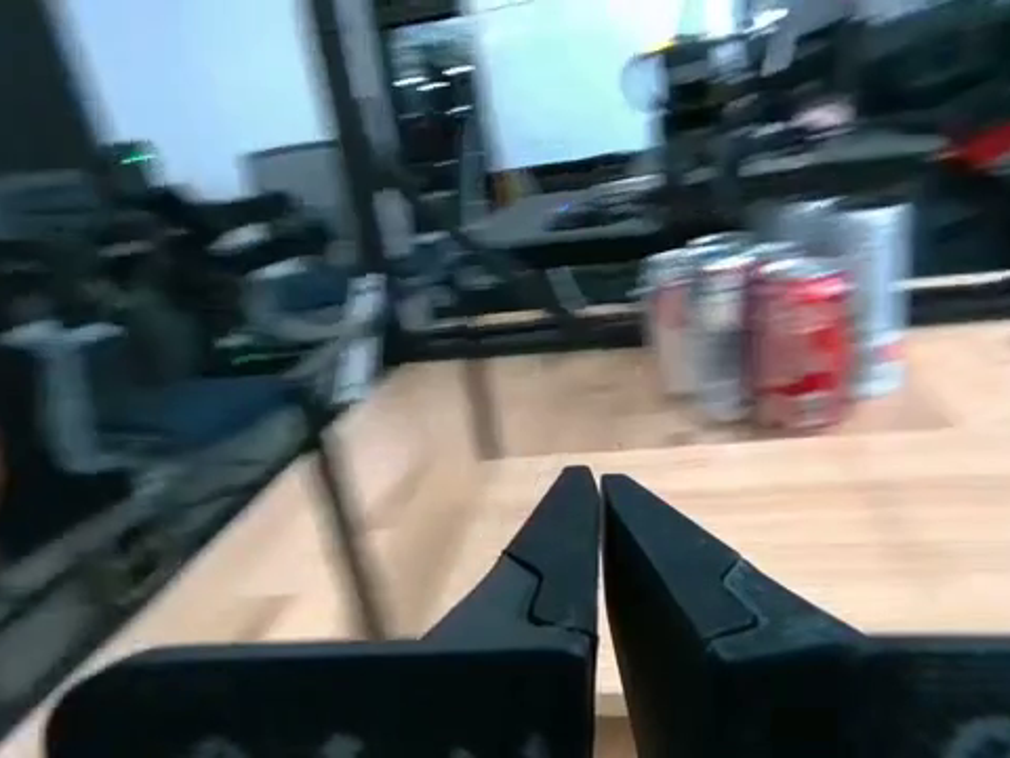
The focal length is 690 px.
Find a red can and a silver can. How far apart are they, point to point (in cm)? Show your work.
Red can: pixel (802, 354), depth ~ 49.2 cm
Silver can: pixel (718, 308), depth ~ 52.3 cm
Difference across the image ~ 6.5 cm
Depth difference = 52.3 - 49.2 = 3.1 cm
Total distance = sqrt(difference across the image**2 + depth difference**2) = sqrt(6.5**2 + 3.1**2) = 7.2 cm
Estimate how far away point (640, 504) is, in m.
0.090
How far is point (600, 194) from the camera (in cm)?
125.7
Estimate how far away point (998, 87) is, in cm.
255.7
